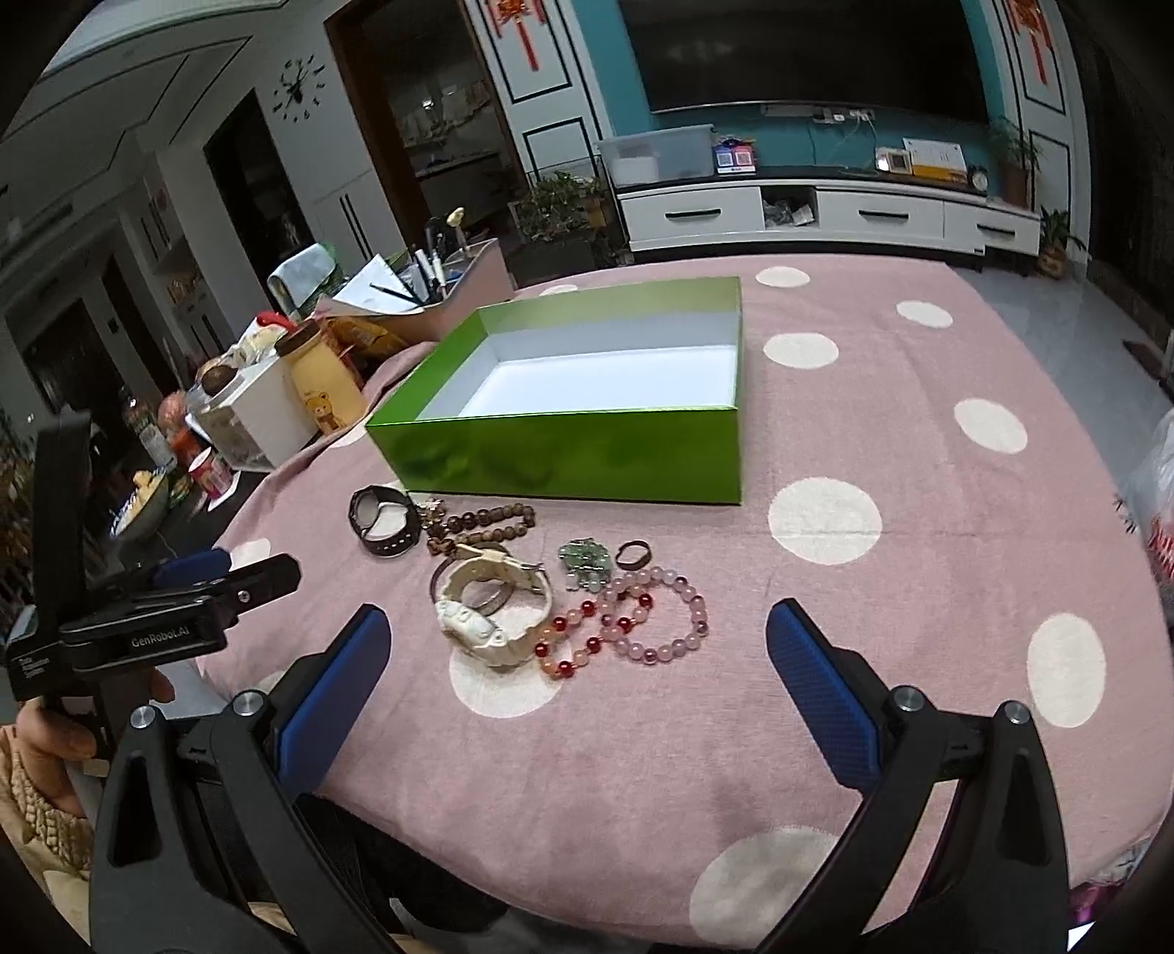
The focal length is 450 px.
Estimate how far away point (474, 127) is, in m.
3.094
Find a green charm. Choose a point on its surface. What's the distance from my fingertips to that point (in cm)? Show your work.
Where the fingertips would meet: at (584, 601), depth ≈ 12.9 cm
Green charm: at (585, 558), depth ≈ 26.1 cm
Ahead = object depth - fingertip depth = 26.1 - 12.9 = 13.2 cm
Right of the fingertips ≈ 0.1 cm
Down from the fingertips ≈ 1.1 cm
Straight-line distance = sqrt(ahead^2 + right^2 + down^2) = sqrt(13.2^2 + 0.1^2 + 1.1^2) = 13.2 cm
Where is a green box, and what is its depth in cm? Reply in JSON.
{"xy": [605, 392], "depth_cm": 39.8}
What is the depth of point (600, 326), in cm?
43.1
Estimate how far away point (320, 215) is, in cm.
233.2
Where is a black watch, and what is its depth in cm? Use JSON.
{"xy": [365, 505], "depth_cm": 34.8}
